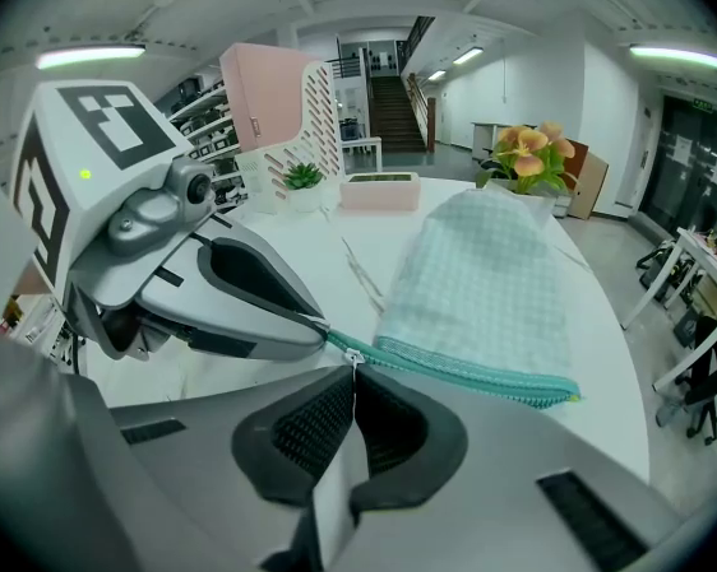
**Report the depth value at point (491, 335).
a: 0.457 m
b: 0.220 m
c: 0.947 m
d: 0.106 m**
d

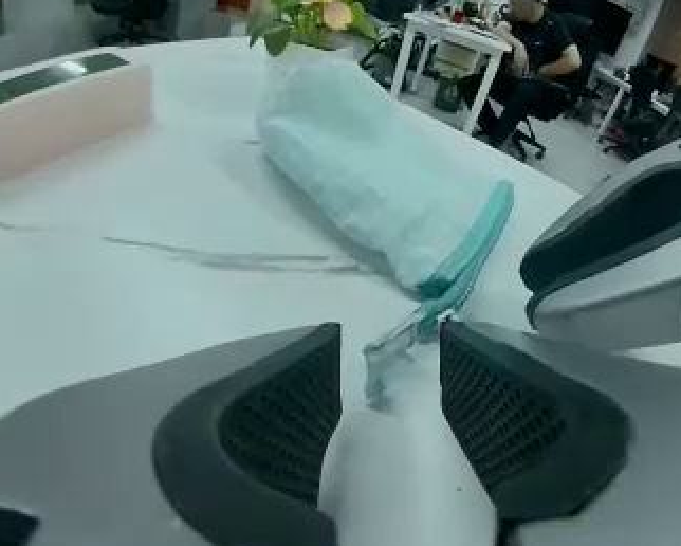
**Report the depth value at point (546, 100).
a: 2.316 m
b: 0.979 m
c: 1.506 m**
c

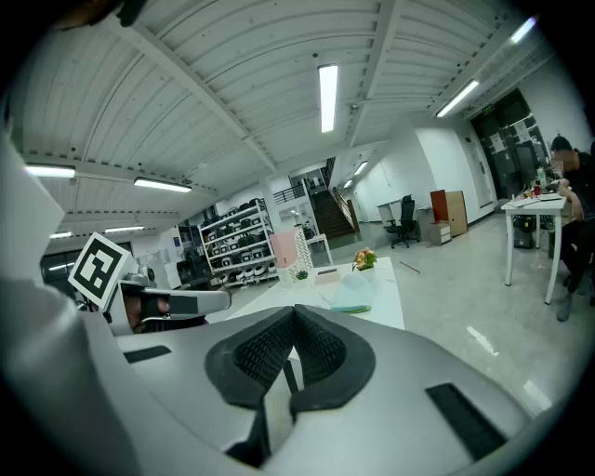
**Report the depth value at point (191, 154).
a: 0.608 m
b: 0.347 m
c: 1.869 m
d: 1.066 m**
c

